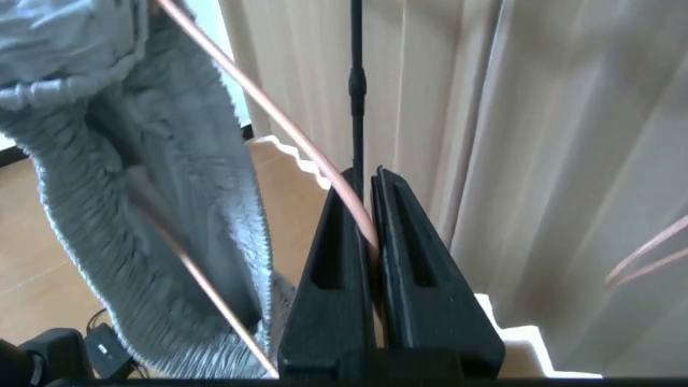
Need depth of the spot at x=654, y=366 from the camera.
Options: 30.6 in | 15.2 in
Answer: 30.6 in
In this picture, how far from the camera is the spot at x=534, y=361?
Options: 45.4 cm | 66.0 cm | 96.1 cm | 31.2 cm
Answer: 96.1 cm
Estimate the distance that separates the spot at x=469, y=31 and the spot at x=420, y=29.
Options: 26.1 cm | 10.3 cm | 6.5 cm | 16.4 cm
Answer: 10.3 cm
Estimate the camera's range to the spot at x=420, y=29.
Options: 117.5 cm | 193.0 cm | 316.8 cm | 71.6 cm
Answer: 71.6 cm
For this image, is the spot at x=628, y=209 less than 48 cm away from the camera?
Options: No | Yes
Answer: No
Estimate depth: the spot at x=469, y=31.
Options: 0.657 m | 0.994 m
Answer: 0.657 m
